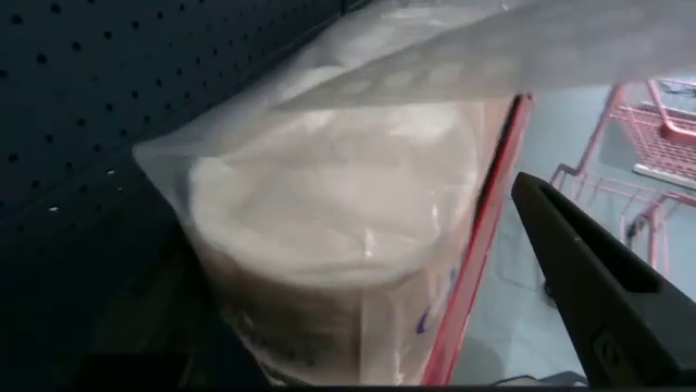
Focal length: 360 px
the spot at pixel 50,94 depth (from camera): 261 mm
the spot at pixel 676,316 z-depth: 69 mm
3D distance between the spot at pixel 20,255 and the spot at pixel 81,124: 110 mm
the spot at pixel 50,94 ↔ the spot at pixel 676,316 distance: 354 mm
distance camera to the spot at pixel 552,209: 99 mm
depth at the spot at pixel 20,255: 273 mm
